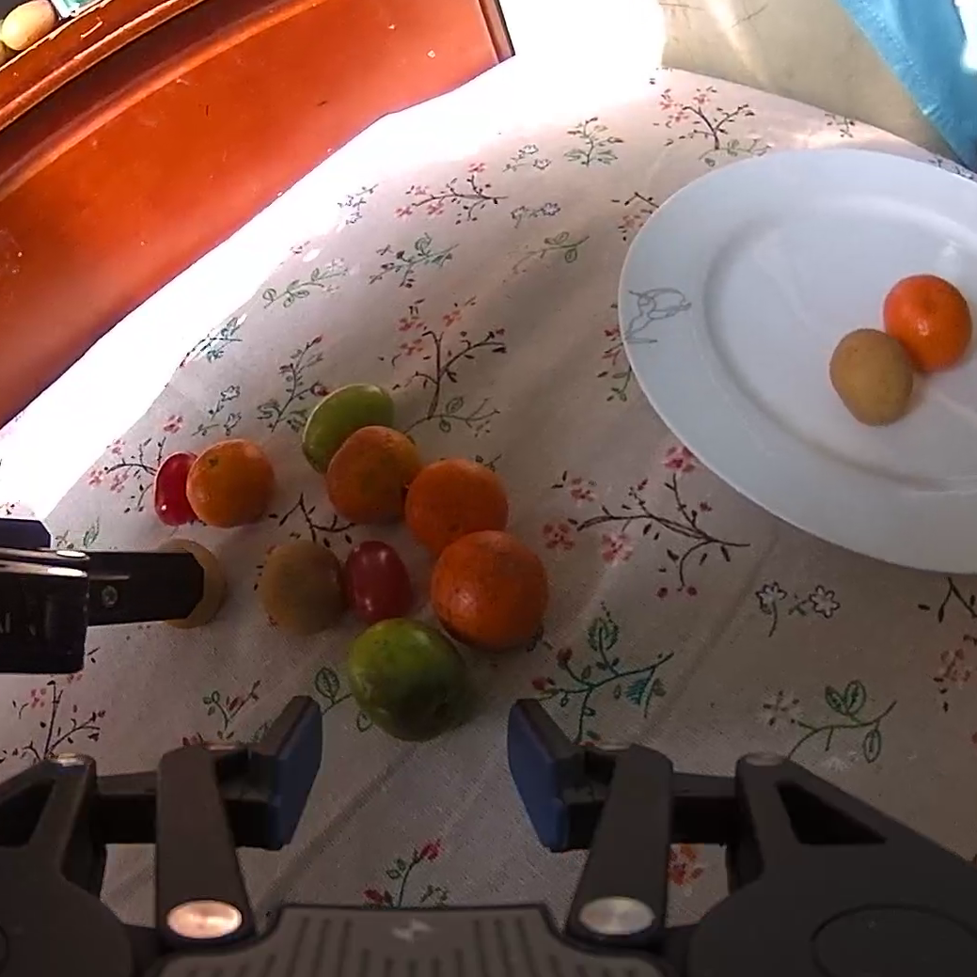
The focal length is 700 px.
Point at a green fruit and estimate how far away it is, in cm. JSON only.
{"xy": [405, 670], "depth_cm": 16.9}
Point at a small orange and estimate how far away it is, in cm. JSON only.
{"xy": [927, 314], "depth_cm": 16.4}
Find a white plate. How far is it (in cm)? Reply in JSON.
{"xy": [959, 496], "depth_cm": 15.3}
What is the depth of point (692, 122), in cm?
28.9
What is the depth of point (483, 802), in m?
0.169
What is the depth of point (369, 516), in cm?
21.8
